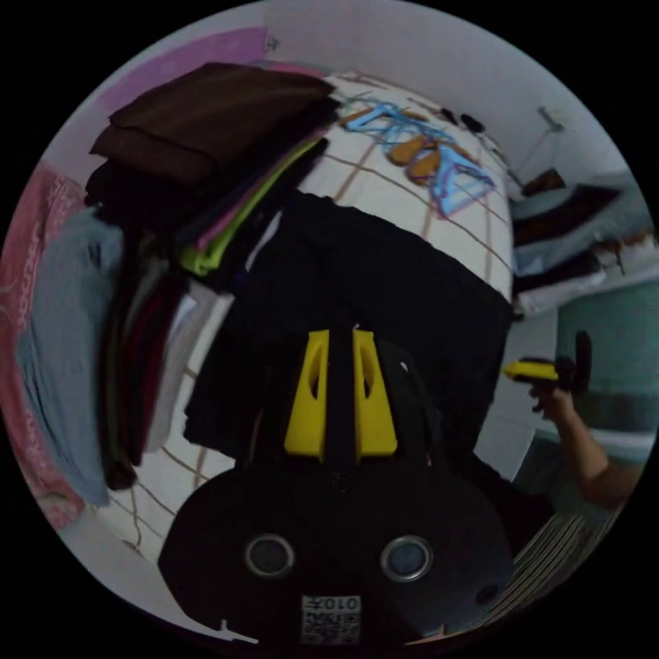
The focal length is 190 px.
Question: Need depth of the spot at <441, 279> from the camera. Measure in centimetres. Return JSON.
Answer: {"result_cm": 38.7}

Question: Work out how far the spot at <373, 289> is from the spot at <188, 372>. Measure in centimetres. Return JSON.
Answer: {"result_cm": 39.2}

Question: is the spot at <448, 228> nearer to camera compared to the spot at <188, 372>
Return JSON.
Answer: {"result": false}

Question: Looking at this photo, what's the depth of the spot at <424, 368>? Measure in centimetres. Return JSON.
Answer: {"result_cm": 35.4}

Question: Does the gap between the lens and the spot at <446, 397> exceed 50cm? Return JSON.
Answer: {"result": false}

